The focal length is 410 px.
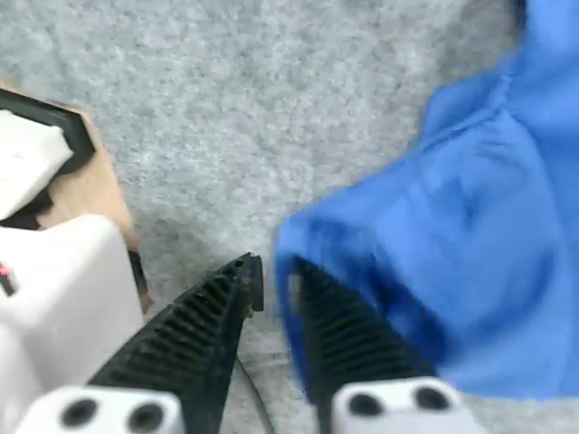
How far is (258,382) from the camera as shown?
0.186 metres

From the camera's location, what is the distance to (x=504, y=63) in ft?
0.378

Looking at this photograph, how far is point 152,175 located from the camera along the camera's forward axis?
138mm

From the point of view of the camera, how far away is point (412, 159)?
13.0 cm

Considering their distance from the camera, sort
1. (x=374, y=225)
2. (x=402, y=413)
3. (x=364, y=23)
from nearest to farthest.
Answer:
1. (x=402, y=413)
2. (x=364, y=23)
3. (x=374, y=225)

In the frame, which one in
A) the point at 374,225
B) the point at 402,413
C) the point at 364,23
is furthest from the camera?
the point at 374,225

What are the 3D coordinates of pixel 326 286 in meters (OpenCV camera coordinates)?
(0.012, 0.021, 0.117)

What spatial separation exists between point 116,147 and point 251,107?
47mm

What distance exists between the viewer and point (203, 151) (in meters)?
0.133

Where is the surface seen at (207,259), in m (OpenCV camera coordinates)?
(-0.029, 0.018, 0.152)

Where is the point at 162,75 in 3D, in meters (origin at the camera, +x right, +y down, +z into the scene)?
(-0.036, -0.041, 0.123)

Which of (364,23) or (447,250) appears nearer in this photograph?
(364,23)

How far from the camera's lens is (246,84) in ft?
0.403

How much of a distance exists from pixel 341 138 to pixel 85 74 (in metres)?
0.080

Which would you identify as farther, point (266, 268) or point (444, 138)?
point (266, 268)

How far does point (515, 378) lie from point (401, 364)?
0.098 meters

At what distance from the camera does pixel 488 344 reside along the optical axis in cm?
15.1

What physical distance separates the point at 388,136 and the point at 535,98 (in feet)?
0.137

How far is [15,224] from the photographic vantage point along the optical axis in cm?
14.4

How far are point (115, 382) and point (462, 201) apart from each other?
0.369 feet

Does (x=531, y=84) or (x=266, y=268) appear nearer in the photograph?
(x=531, y=84)

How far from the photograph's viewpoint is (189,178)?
5.42 inches

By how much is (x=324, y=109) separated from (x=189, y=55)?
0.043 metres
